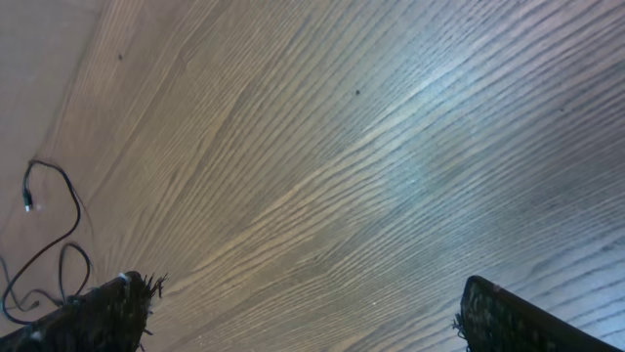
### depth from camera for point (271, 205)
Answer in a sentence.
I'd say 357 millimetres.

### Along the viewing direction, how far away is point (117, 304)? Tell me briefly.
Roughly 80 millimetres.

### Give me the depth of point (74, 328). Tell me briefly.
Estimated at 67 millimetres.

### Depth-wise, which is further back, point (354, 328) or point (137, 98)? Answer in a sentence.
Point (137, 98) sits farther back.

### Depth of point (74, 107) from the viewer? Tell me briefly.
524 millimetres.

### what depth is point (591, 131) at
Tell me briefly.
Looks like 214 millimetres.

